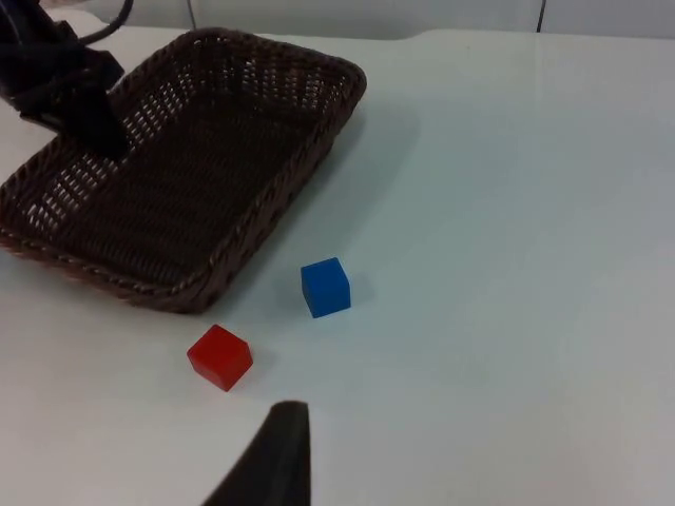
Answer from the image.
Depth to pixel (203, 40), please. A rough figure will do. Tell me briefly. The estimated depth of pixel (203, 40) from the camera is 24 inches.
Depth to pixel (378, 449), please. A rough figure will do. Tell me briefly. The estimated depth of pixel (378, 449) from the camera is 16 inches.
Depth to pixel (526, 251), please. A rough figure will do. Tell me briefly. The estimated depth of pixel (526, 251) from the camera is 20 inches.
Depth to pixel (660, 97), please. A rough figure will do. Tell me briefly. The estimated depth of pixel (660, 97) from the camera is 25 inches.
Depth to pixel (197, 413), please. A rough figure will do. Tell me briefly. The estimated depth of pixel (197, 413) from the camera is 17 inches.
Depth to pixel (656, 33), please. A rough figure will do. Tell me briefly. The estimated depth of pixel (656, 33) from the camera is 27 inches.
